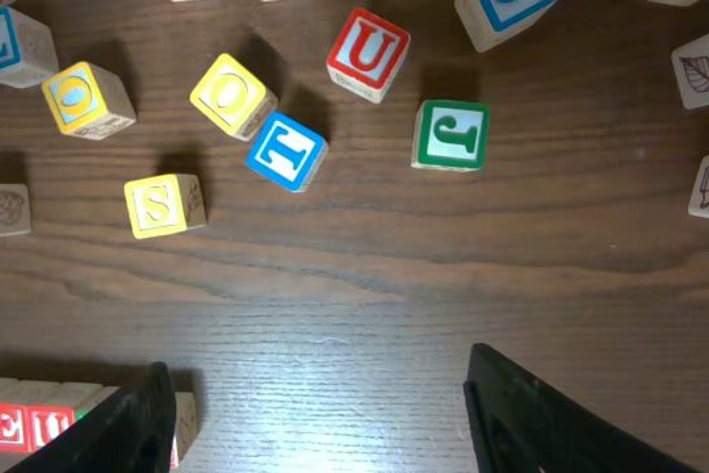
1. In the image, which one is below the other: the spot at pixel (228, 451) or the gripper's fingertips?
The spot at pixel (228, 451).
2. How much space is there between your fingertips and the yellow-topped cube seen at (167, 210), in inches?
~5.9 in.
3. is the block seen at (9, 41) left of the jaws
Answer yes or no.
Yes.
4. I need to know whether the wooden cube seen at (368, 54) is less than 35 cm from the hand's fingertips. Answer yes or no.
Yes.
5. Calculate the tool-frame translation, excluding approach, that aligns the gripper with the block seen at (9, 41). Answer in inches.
Left: 6.2 in, up: 2.8 in.
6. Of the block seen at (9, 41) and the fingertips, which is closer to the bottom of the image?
The fingertips.
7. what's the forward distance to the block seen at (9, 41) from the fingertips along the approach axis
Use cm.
~17.1 cm.
